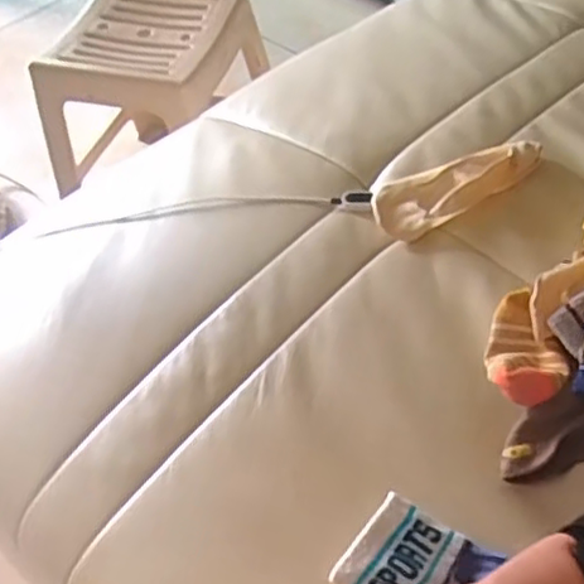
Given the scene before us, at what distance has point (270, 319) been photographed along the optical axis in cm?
61.4

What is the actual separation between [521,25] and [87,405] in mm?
588

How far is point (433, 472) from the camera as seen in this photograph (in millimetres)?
535

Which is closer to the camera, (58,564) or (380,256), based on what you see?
(58,564)

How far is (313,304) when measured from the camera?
0.626 metres

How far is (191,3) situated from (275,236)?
0.594 metres

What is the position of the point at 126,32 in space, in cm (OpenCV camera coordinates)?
(-21.8, -35.3, 111.1)

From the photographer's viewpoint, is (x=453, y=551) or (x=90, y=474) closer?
(x=453, y=551)

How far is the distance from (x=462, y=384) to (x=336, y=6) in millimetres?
1235

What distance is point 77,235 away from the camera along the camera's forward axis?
71.0 centimetres

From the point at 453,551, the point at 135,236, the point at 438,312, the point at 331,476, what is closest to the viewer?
the point at 453,551

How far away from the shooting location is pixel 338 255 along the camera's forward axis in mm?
637

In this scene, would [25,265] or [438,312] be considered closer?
[438,312]

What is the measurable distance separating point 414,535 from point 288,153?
1.267ft

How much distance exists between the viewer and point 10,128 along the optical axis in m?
1.463

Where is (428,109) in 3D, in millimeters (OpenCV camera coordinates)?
(134, -179, 754)

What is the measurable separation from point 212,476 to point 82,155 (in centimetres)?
70.3

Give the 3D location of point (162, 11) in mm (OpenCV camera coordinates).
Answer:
(-175, -389, 1128)

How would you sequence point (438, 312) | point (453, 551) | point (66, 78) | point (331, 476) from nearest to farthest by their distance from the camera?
point (453, 551)
point (331, 476)
point (438, 312)
point (66, 78)

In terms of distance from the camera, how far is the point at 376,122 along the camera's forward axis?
2.445 ft

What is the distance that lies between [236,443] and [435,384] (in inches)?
5.90

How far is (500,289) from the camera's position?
60.7 cm

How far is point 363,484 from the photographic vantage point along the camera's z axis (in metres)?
0.540
